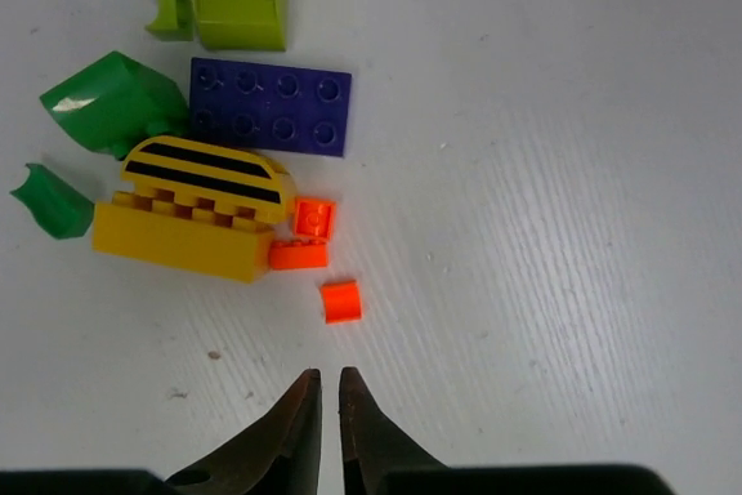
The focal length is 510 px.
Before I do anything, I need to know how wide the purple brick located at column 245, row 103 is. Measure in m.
0.030 metres
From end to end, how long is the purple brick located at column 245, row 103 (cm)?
6.2 centimetres
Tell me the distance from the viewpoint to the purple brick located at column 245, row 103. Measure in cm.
19.8 centimetres
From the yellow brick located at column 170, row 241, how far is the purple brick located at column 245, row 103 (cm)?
6.1 centimetres
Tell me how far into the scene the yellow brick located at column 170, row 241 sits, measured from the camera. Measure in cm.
19.2 centimetres
